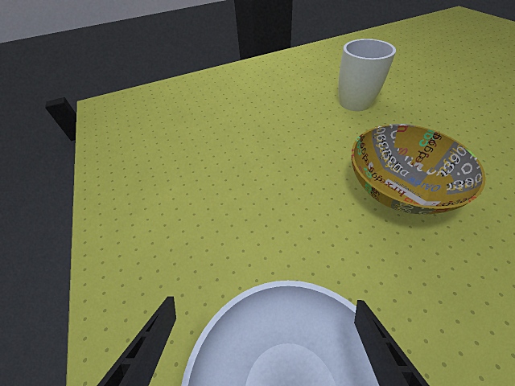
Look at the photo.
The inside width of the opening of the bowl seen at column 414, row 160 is 12.4 cm.
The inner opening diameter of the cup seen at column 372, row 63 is 6.5 cm.
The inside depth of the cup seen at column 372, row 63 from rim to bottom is 8.3 cm.
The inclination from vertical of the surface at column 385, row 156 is 43°.
